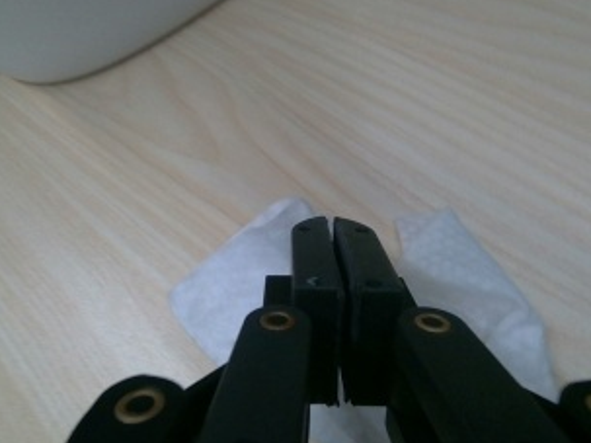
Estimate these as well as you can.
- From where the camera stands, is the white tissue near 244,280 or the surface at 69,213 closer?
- The white tissue near 244,280.
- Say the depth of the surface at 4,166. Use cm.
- 17.7 cm.
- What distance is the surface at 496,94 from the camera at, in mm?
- 158 mm.
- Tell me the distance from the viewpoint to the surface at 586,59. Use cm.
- 15.8 cm.
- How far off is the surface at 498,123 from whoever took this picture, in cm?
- 15.3 cm.
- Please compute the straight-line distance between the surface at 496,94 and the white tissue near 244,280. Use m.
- 0.114 m.
